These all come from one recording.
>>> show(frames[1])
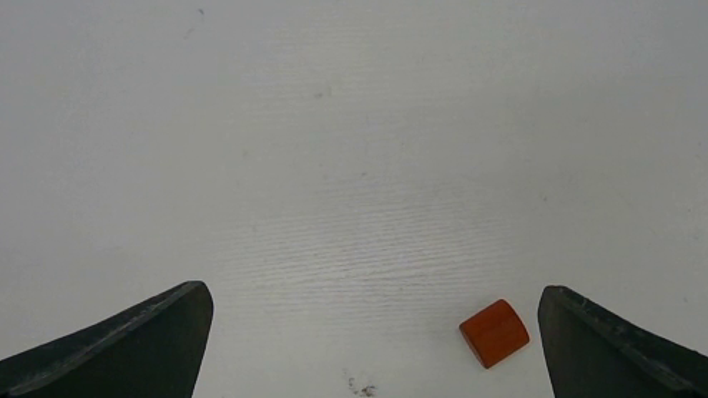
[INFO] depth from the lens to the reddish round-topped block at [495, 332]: 12.1 in
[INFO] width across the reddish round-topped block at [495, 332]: 1.3 in
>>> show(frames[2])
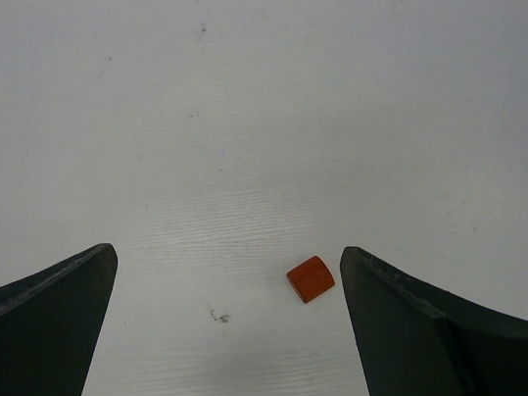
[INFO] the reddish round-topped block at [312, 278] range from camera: 12.1 in
